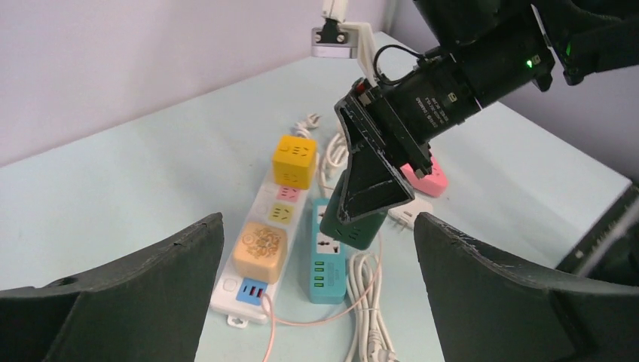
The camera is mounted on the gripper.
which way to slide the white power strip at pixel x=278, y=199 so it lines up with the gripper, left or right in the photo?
right
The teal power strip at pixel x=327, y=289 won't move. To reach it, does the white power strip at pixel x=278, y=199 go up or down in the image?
down
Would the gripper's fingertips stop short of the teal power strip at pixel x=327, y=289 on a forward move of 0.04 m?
yes
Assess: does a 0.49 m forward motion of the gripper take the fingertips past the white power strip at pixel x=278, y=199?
yes
